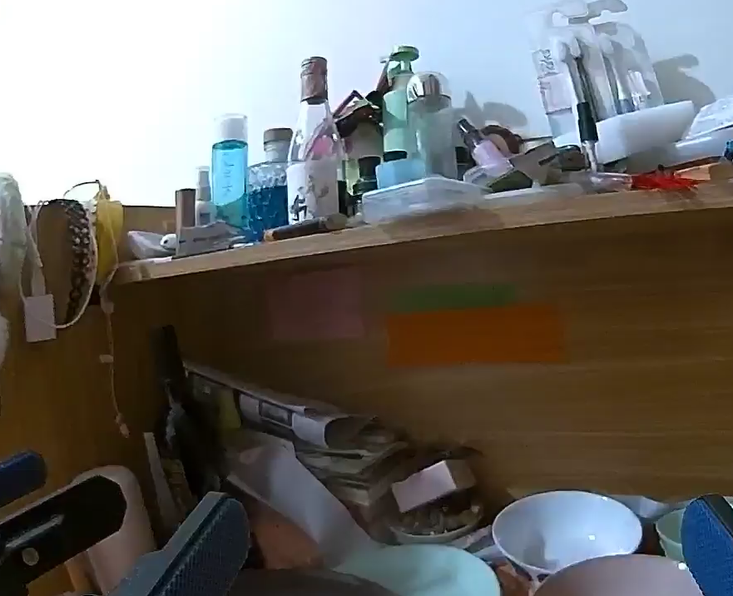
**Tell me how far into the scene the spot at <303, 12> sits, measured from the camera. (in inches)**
Approx. 25.9 inches.

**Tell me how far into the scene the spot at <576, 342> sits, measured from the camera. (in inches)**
Approx. 19.7 inches.

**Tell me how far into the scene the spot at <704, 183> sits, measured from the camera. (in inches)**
Approx. 9.8 inches.

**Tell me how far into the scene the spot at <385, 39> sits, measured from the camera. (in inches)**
Approx. 23.5 inches.

